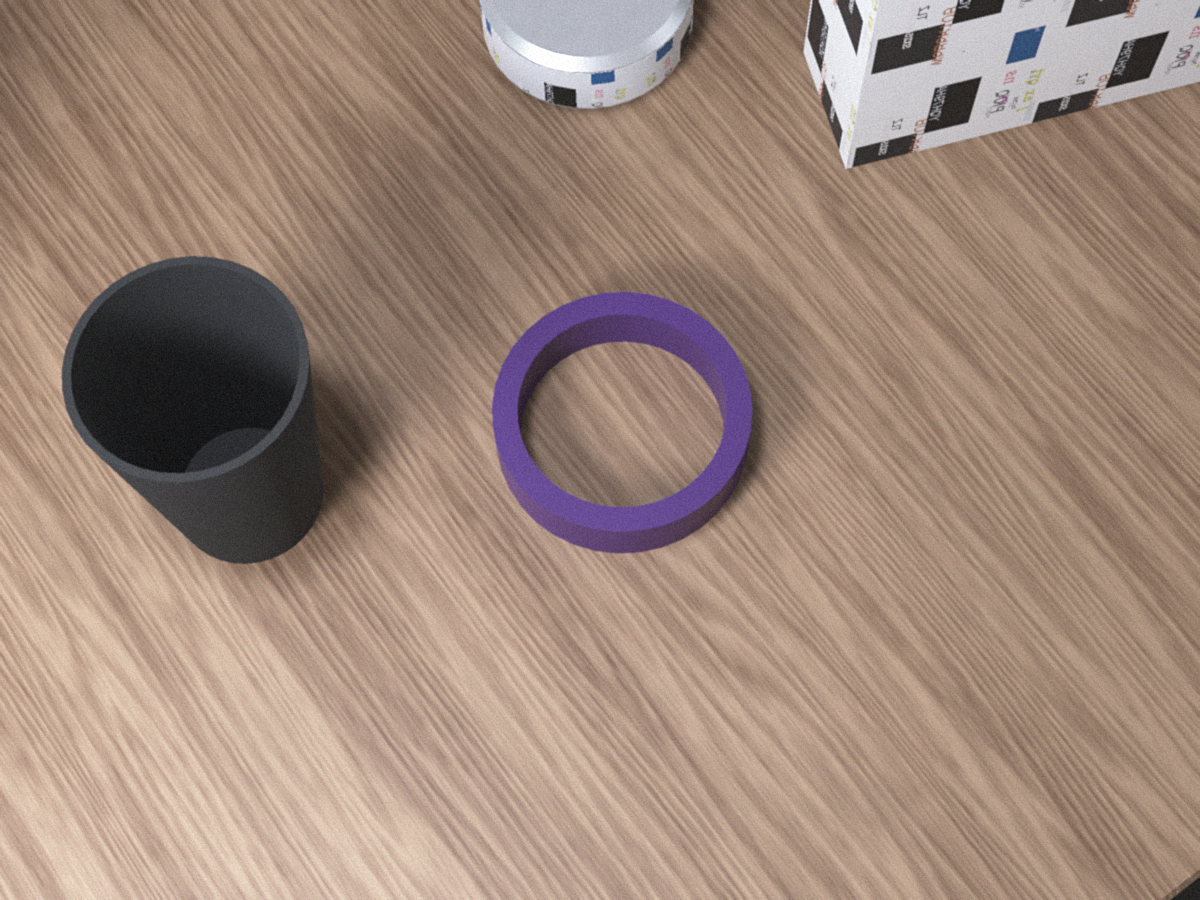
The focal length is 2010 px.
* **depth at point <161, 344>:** 68.7 centimetres.
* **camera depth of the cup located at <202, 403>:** 72.8 centimetres.
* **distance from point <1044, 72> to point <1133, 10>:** 4.1 centimetres.
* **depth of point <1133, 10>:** 73.9 centimetres.
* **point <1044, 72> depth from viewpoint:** 76.4 centimetres.
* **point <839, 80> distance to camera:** 76.7 centimetres.
